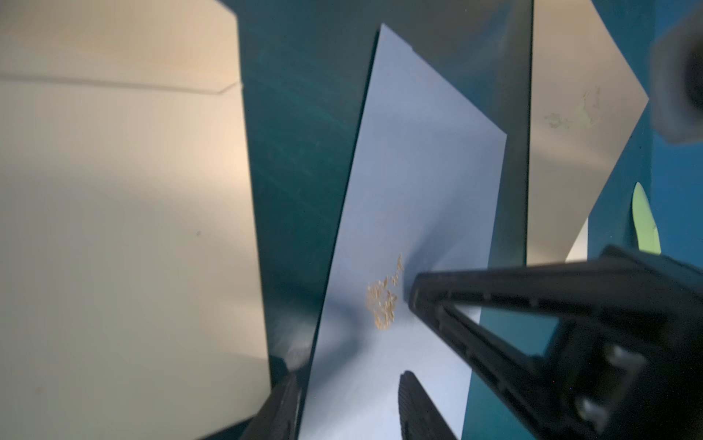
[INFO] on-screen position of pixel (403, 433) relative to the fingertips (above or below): below
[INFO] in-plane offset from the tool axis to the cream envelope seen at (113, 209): 6.5 centimeters left and 6.3 centimeters up
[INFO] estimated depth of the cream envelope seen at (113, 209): 6.8 centimeters
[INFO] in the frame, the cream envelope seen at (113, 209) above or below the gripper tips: above
